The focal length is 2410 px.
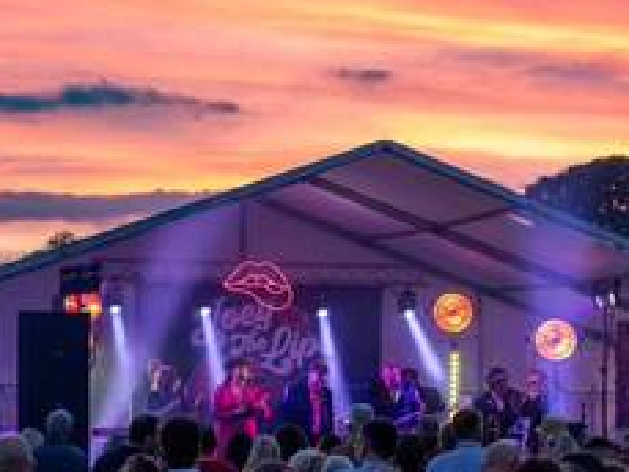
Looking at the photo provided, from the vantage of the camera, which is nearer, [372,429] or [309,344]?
[372,429]

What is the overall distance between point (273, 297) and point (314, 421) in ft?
13.2

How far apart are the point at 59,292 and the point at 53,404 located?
642 centimetres

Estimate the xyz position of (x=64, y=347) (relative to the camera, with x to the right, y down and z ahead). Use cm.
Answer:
(-233, 104, 2247)

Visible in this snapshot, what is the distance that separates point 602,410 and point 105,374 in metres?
6.01

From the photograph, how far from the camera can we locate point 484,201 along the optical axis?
87.1 ft

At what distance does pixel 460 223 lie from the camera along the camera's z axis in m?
28.3

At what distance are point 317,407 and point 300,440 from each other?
962 centimetres

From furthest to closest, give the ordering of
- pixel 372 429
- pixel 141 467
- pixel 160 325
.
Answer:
pixel 160 325 → pixel 372 429 → pixel 141 467

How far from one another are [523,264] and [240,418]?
18.0 feet

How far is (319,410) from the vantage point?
25.3 metres

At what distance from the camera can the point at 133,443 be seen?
1323 cm

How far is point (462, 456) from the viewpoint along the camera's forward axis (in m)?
11.8

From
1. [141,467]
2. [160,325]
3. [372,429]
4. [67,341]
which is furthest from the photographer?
[160,325]

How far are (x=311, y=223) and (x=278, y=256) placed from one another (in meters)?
0.58

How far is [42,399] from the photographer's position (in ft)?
73.2

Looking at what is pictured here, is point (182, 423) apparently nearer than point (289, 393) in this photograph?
Yes

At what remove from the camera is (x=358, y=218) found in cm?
2939

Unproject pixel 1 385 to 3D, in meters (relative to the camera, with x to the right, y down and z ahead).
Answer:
(-3.68, 1.76, 28.28)

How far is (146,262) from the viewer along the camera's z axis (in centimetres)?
2920

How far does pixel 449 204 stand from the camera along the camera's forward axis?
27433 mm

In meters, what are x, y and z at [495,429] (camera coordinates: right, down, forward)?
(1.72, 1.84, 22.85)

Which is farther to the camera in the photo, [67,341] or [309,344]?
[309,344]
